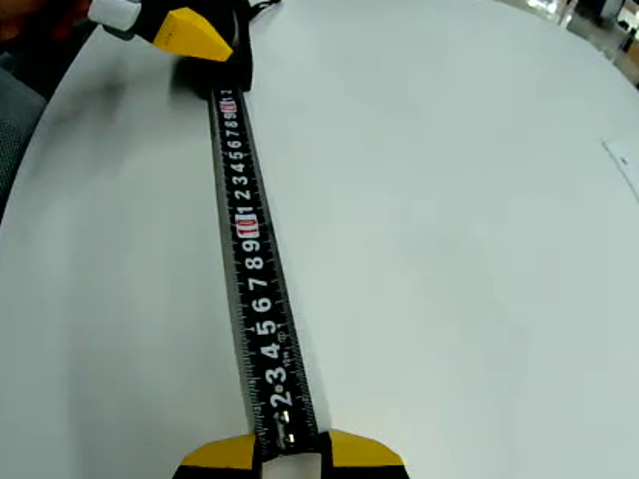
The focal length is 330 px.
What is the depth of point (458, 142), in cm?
18.8
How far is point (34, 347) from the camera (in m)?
0.137
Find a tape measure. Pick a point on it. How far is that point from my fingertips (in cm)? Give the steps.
Where the fingertips would meet: pixel (303, 421), depth ≈ 12.5 cm
Tape measure: pixel (269, 356), depth ≈ 11.9 cm
Forward = object depth - fingertip depth = 11.9 - 12.5 = -0.6 cm
Right of the fingertips ≈ -1.3 cm
Down from the fingertips ≈ -3.0 cm
Distance = sqrt(forward^2 + right^2 + down^2) = sqrt((-0.6)^2 + (-1.3)^2 + (-3.0)^2) = 3.3 cm
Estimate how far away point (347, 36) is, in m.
0.240
